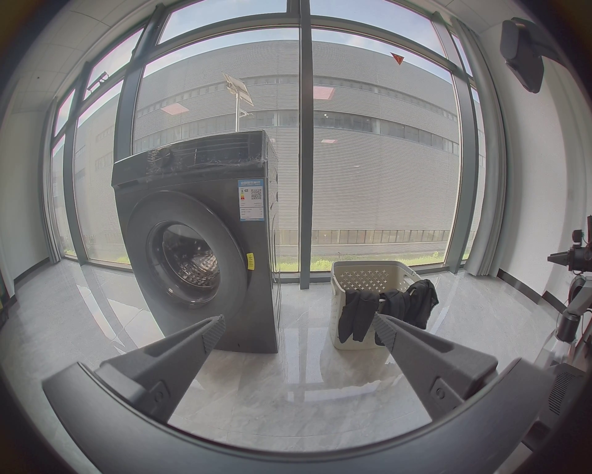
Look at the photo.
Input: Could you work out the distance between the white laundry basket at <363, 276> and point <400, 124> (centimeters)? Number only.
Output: 111
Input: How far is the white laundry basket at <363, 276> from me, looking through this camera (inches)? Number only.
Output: 30
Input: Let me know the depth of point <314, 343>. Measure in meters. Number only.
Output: 0.67
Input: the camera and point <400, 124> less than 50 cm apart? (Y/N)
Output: N.
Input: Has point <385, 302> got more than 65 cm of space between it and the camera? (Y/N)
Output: N.
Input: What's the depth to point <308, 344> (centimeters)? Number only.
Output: 67
